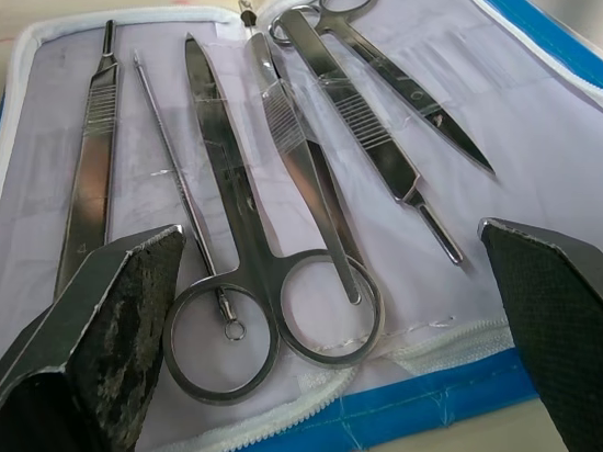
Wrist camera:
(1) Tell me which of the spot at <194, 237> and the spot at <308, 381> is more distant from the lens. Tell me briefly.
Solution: The spot at <194, 237>, by depth.
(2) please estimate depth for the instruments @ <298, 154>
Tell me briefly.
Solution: About 0.116 meters.
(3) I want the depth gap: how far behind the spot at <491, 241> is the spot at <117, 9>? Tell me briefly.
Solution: Something like 0.089 meters.
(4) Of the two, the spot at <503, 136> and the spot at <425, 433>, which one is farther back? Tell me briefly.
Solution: The spot at <503, 136> is the more distant one.
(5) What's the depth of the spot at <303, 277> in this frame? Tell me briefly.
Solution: Its depth is about 0.095 meters.
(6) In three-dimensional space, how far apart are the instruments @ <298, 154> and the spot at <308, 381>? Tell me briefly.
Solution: About 0.060 meters apart.
